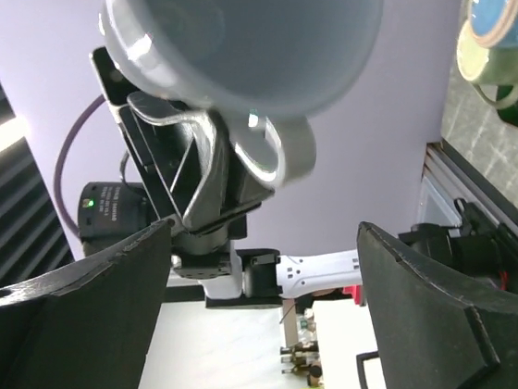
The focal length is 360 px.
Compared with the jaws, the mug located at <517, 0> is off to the right.
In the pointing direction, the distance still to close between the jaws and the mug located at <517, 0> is 221 millimeters.
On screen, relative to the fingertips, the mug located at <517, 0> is higher.
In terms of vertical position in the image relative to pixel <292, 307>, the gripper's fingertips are further up.
